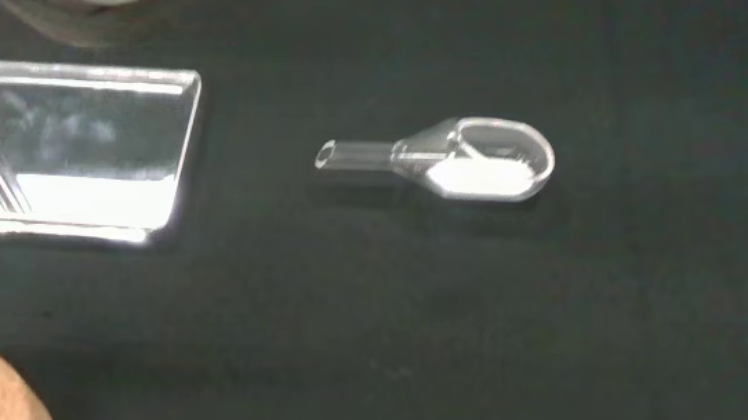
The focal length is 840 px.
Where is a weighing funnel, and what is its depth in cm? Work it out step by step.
Location: (456, 165)
Opposite edges: (320, 149), (554, 163)
Size in pixels = sqrt((554 - 320)^2 + (163 - 149)^2) = 234 px
Actual size: about 10.8 cm
Distance = focal length * actual size / size in pixels = 840 * 10.8 / 234 = 38.8 cm
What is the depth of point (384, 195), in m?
0.39
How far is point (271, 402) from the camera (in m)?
0.33
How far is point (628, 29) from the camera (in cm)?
44.7
